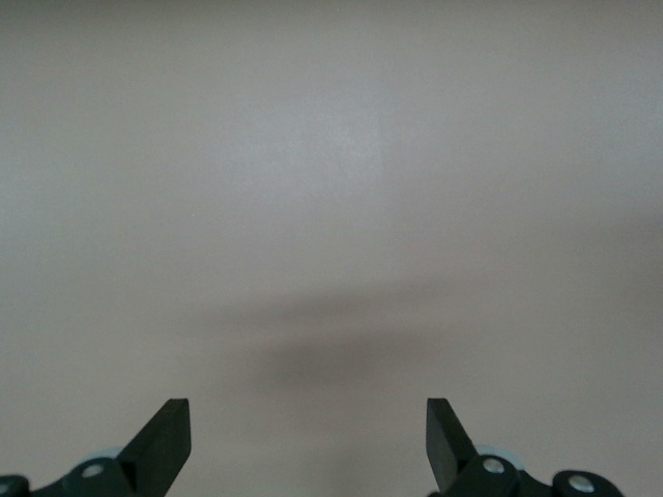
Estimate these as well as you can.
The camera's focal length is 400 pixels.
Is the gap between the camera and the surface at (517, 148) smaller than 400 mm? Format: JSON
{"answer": false}

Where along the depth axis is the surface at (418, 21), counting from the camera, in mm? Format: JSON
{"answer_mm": 530}

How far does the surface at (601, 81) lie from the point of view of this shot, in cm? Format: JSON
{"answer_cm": 54.2}

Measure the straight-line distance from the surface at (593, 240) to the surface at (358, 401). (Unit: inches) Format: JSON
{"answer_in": 16.1}

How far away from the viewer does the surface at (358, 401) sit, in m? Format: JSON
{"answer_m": 0.590}

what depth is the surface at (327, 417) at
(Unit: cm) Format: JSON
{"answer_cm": 59.3}

